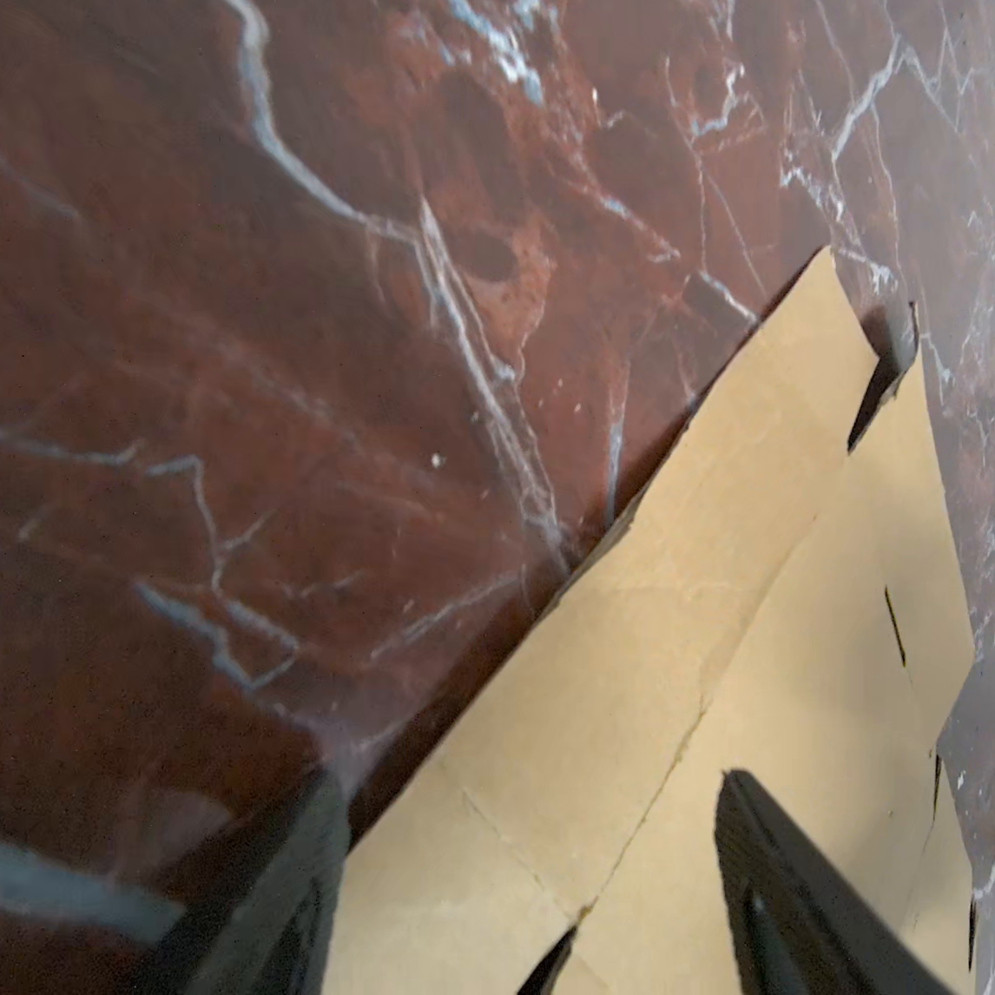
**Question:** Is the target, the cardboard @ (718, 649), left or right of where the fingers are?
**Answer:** Right

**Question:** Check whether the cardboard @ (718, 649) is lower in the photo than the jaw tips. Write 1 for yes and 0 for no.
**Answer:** 0

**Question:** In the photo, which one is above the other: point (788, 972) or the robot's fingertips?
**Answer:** The robot's fingertips

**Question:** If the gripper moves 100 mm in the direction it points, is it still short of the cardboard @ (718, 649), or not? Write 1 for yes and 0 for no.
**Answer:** 0

